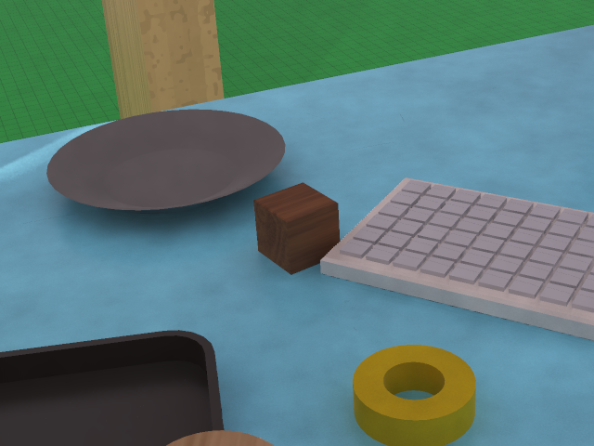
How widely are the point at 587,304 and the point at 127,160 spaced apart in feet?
1.338

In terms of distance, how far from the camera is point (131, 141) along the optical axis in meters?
0.844

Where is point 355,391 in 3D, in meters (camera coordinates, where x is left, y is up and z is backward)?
(-0.030, -0.087, -0.518)

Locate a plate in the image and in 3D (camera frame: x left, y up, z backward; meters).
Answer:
(165,161), at (0.108, 0.051, -0.822)

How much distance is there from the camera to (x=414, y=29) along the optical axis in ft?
10.954

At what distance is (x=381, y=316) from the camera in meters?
0.611

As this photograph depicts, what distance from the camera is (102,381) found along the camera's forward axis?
1.858 ft

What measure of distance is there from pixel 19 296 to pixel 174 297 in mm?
104

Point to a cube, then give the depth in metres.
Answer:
(296,227), 0.646 metres

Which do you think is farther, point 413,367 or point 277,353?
point 277,353

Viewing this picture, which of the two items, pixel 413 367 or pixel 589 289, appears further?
pixel 589 289

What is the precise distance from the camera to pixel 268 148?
79.8cm

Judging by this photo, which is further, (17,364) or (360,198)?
(360,198)

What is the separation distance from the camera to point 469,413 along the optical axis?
0.511m

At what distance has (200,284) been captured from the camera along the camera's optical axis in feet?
2.154

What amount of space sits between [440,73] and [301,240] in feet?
1.241

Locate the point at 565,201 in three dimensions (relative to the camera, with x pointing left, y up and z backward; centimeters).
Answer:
(-19.4, 1.6, -72.6)

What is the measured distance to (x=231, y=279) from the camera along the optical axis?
660 mm

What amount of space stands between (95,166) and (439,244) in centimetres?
30.5
